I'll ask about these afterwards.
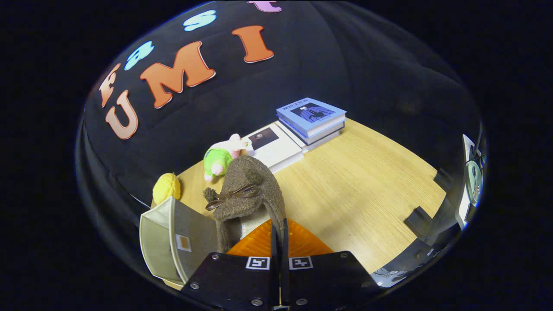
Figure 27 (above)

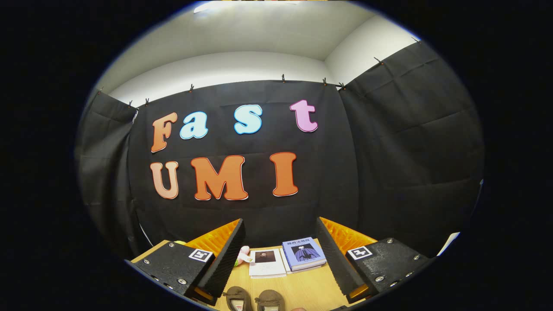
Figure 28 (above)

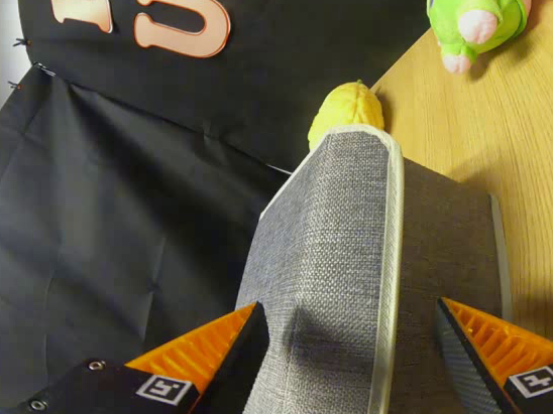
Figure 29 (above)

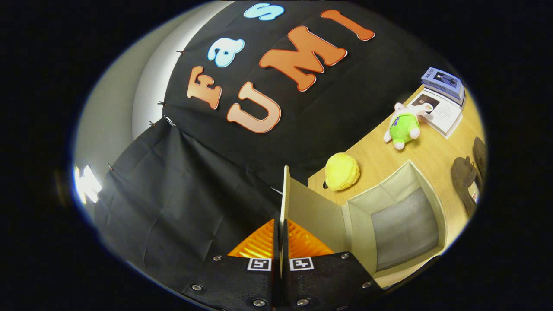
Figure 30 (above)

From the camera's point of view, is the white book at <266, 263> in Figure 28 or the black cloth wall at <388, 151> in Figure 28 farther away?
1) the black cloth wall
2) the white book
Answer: 1
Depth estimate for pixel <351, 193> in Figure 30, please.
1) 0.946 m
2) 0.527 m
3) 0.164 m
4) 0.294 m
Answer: 2
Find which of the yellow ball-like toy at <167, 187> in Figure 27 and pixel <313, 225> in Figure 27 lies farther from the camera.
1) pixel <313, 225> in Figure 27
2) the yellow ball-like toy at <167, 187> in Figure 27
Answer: 2
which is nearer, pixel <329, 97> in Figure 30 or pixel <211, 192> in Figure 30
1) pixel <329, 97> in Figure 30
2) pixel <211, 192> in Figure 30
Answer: 1
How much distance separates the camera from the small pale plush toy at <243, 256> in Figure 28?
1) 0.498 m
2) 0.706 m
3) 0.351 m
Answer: 1
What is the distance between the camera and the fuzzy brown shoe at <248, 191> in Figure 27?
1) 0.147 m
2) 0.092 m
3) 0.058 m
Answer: 1
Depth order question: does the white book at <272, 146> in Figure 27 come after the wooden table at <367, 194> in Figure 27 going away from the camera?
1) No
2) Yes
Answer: 2
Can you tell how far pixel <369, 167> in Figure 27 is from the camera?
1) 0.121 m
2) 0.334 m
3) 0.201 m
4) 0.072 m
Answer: 2
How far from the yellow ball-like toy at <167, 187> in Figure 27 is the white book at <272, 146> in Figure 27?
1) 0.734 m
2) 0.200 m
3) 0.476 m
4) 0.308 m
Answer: 3
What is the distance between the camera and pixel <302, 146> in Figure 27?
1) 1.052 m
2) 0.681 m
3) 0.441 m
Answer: 3
